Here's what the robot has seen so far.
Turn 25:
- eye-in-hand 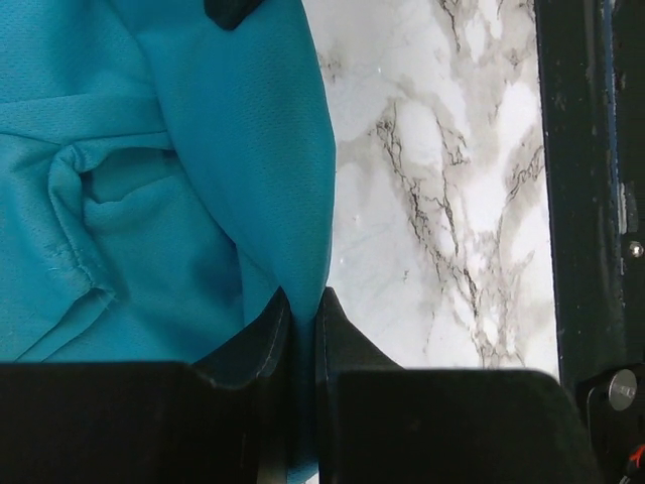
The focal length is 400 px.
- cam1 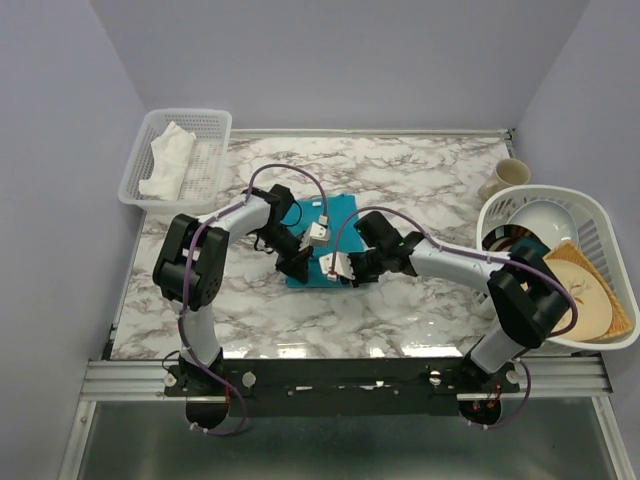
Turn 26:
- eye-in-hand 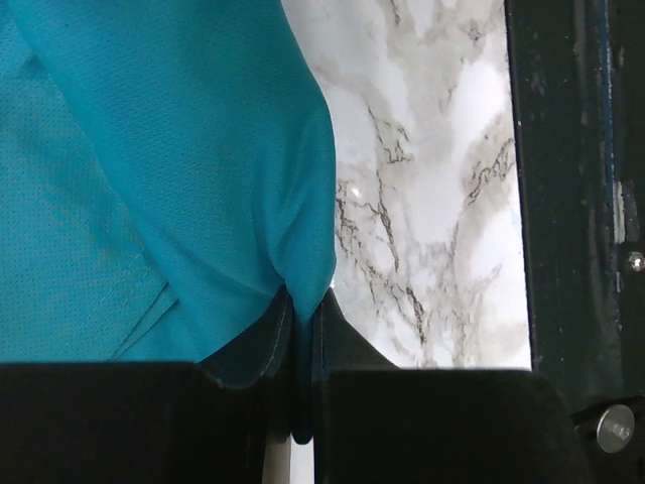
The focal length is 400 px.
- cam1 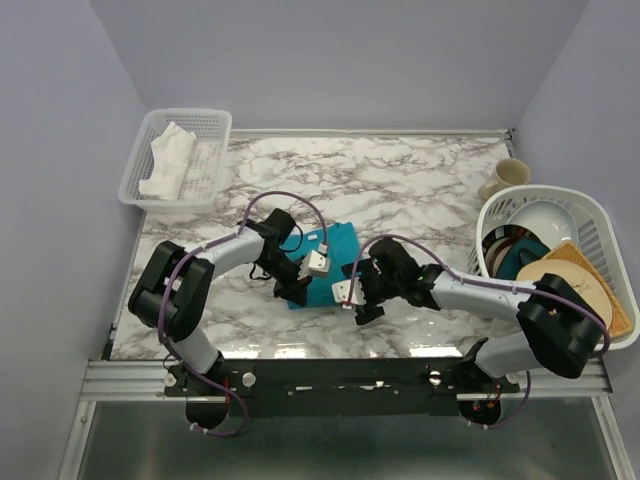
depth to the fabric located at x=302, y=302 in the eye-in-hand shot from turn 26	5 inches
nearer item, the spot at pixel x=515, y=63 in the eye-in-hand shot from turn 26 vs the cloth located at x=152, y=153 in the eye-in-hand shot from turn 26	the cloth located at x=152, y=153 in the eye-in-hand shot from turn 26
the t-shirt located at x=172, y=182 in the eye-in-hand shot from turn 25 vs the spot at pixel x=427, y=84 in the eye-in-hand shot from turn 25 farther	the spot at pixel x=427, y=84 in the eye-in-hand shot from turn 25
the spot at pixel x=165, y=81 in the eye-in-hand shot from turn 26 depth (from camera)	5 inches
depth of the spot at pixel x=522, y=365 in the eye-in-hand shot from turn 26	9 inches
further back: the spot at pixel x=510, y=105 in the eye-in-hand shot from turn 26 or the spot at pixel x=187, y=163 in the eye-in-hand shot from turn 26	the spot at pixel x=510, y=105 in the eye-in-hand shot from turn 26
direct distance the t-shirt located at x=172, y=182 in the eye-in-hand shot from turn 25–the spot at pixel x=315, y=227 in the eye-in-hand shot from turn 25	3 inches
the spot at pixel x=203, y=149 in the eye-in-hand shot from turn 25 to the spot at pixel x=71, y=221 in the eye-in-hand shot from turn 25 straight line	2 inches
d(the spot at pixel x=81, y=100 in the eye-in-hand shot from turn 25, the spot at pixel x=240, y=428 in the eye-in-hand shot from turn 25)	5 inches
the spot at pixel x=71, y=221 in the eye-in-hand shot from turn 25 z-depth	5 inches
